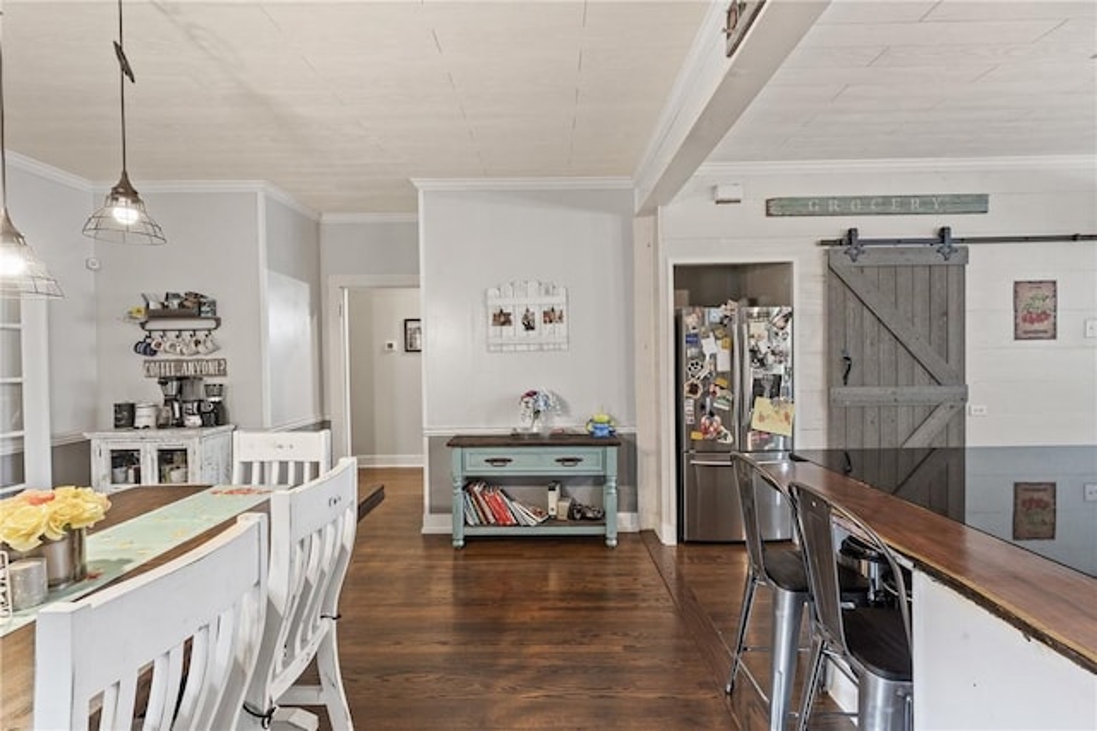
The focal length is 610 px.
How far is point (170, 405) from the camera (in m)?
4.381
